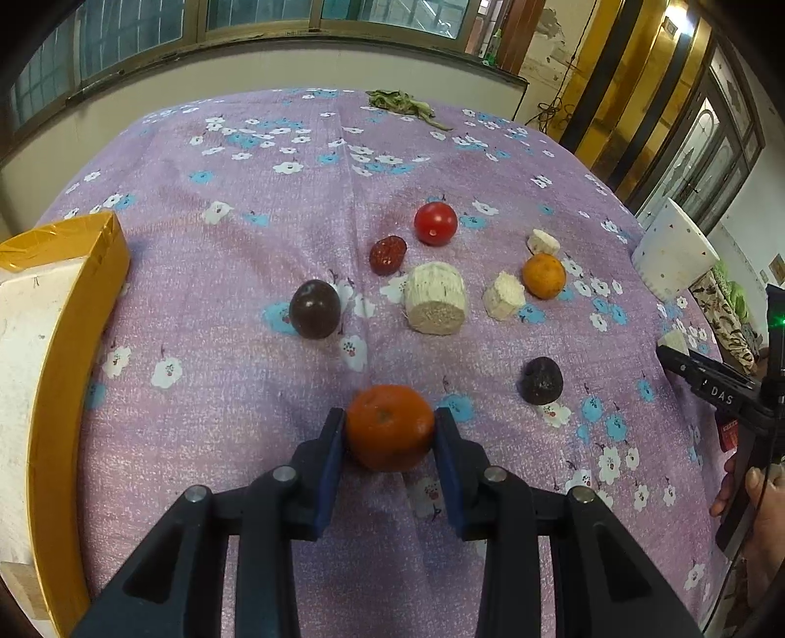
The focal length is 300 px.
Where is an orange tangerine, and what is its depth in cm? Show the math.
Location: (390, 435)
Edge pixels: (345, 428), (434, 428)
Span in pixels = 434 - 345 = 89 px
Actual span ≈ 3.3 cm
Distance from the camera = focal length * actual span / span in pixels = 300 * 3.3 / 89 = 11.1 cm
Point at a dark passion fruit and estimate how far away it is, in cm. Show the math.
Location: (314, 309)
Edge pixels: (315, 279), (315, 339)
Span in pixels = 339 - 279 = 60 px
Actual span ≈ 2.9 cm
Distance from the camera = focal length * actual span / span in pixels = 300 * 2.9 / 60 = 14.5 cm
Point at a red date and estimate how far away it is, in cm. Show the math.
Location: (386, 255)
Edge pixels: (370, 249), (403, 260)
Span in pixels = sqrt((403 - 370)^2 + (260 - 249)^2) = 35 px
Actual span ≈ 2.0 cm
Distance from the camera = focal length * actual span / span in pixels = 300 * 2.0 / 35 = 17.1 cm
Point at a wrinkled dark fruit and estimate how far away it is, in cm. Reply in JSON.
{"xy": [541, 381], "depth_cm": 13.9}
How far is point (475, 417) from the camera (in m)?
0.138
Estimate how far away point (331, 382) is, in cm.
13.5
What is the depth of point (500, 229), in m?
0.228
